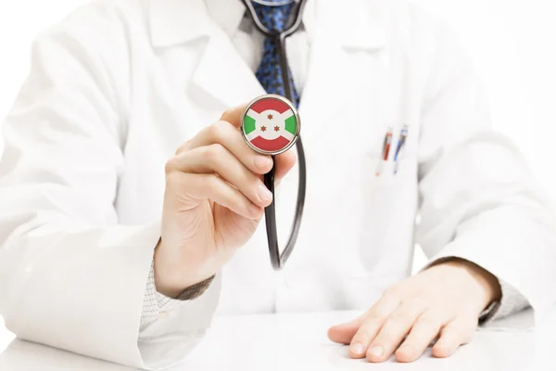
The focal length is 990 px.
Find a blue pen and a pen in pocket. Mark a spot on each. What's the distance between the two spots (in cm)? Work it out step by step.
Blue pen: pixel (399, 146), depth ≈ 108.6 cm
Pen in pocket: pixel (385, 150), depth ≈ 108.3 cm
Gap across the image ≈ 1.7 cm
Depth gap = 108.6 − 108.3 = 0.3 cm
Straight-line distance = √(gap across the image² + depth gap²) = √(1.7² + 0.3²) = 1.7 cm
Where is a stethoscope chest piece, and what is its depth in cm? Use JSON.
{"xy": [271, 124], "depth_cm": 73.6}
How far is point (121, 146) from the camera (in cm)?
103.8
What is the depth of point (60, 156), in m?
0.96
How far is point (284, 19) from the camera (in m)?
1.06
